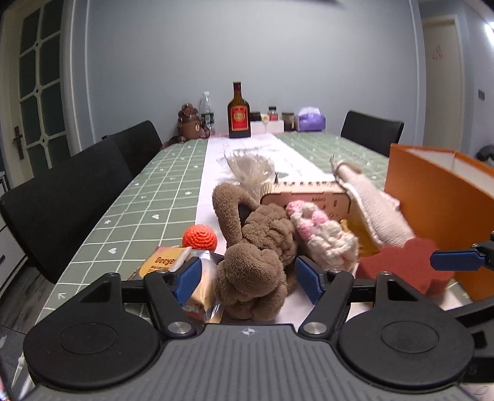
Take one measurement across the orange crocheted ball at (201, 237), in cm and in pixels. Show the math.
Real span ≈ 4.0 cm
Endpoints: (183, 235), (217, 239)
Apparent span = √((217 − 183)² + (239 − 235)²) = 34 px
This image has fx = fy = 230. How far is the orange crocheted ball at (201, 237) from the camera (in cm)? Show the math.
Depth = focal length × real span / apparent span = 230 × 4.0 / 34 = 27.1 cm
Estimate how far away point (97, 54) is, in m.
0.832
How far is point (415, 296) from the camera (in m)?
0.067
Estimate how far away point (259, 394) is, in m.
0.037
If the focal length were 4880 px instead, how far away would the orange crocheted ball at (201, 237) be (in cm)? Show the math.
Depth = focal length × real span / apparent span = 4880 × 4.0 / 34 = 574.1 cm
